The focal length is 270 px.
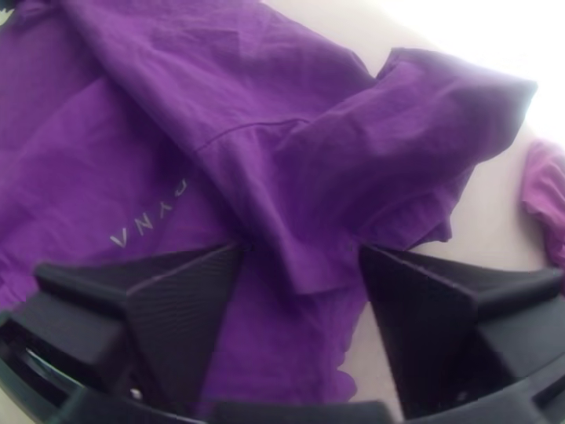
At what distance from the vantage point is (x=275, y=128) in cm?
13.2

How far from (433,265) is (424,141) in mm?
59

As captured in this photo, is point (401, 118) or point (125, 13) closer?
point (401, 118)

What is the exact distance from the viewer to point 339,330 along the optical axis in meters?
0.121

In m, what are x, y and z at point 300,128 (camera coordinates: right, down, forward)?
(0.008, -0.040, 0.124)

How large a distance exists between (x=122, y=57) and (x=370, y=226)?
0.183m

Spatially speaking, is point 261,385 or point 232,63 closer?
point 261,385

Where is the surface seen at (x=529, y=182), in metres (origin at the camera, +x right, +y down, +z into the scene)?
(0.228, -0.019, 0.171)

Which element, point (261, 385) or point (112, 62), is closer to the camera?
point (261, 385)

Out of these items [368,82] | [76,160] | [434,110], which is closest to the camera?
[434,110]

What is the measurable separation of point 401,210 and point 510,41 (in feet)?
1.622

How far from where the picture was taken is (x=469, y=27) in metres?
0.282

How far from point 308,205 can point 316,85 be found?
86mm

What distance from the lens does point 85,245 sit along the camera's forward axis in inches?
4.57

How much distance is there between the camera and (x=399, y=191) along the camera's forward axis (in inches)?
4.35

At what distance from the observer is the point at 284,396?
0.107m

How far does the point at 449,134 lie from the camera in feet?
0.314

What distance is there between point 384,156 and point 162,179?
12.0 centimetres

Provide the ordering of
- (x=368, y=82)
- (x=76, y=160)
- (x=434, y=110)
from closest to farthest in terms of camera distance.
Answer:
(x=434, y=110), (x=76, y=160), (x=368, y=82)

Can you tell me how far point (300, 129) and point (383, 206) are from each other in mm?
51

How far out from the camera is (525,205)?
167mm

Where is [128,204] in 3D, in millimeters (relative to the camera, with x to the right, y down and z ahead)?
(-87, -2, 134)

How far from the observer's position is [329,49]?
155 mm
